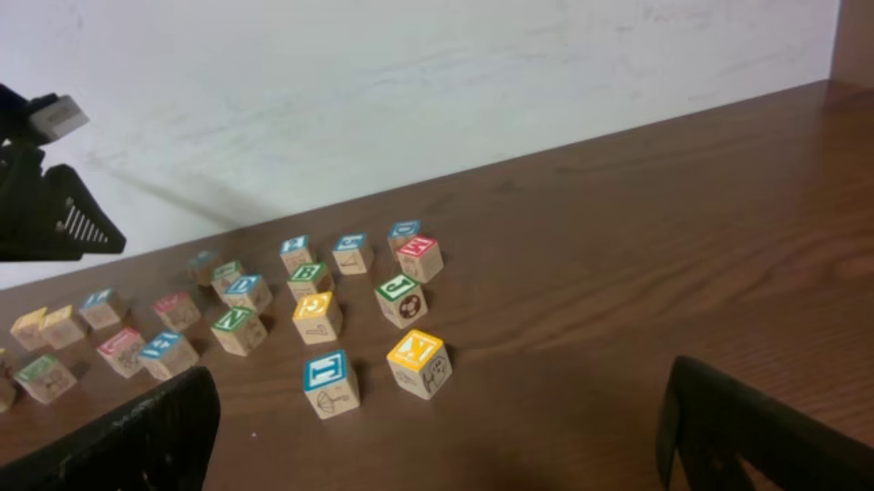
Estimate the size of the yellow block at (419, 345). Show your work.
Real size: about 2.8 cm
Edges: (401, 364), (430, 335)
Size in pixels = sqrt((430 - 401)^2 + (364 - 335)^2) = 41 px
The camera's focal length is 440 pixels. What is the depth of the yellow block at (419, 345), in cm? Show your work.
Depth = focal length * real size / size in pixels = 440 * 2.8 / 41 = 30.0 cm
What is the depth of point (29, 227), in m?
0.293
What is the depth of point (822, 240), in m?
0.339
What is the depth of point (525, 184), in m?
0.542
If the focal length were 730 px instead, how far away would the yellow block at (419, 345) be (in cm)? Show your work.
Depth = focal length * real size / size in pixels = 730 * 2.8 / 41 = 49.9 cm
